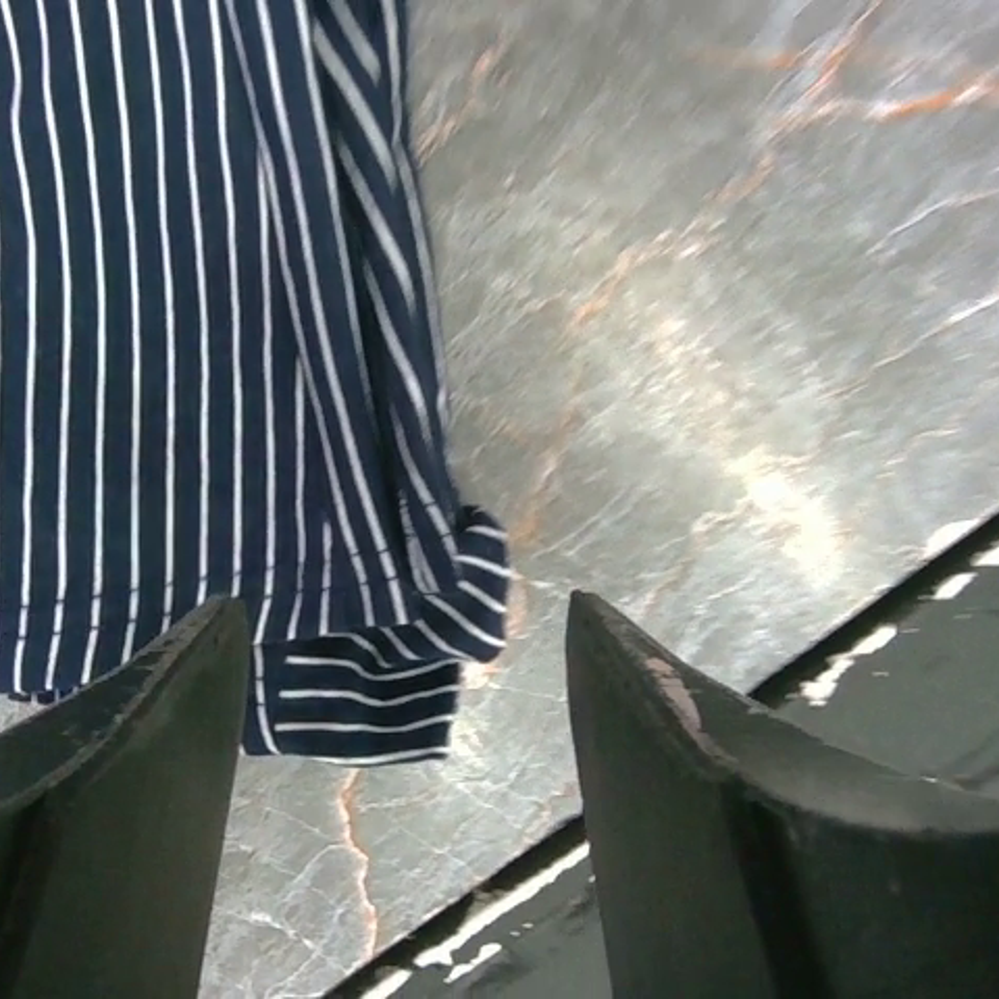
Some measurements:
Please report the distance between the fingertips and the striped cloth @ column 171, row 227.
1: 5.9 cm
2: 20.6 cm
3: 13.6 cm
4: 9.0 cm
4

